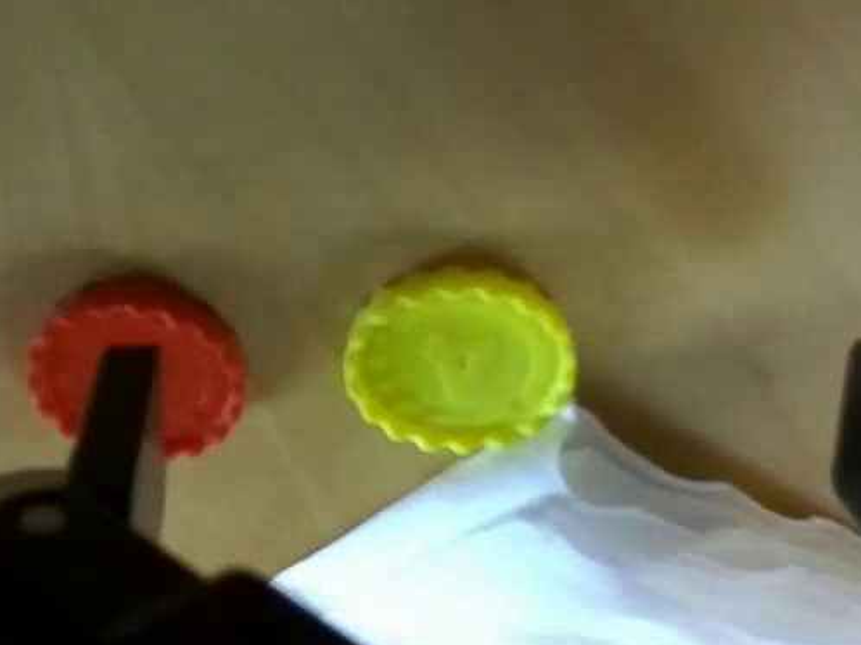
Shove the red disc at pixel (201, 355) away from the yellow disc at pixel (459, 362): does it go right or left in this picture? left
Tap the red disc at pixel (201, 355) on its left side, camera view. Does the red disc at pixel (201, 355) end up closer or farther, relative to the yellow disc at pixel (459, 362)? closer
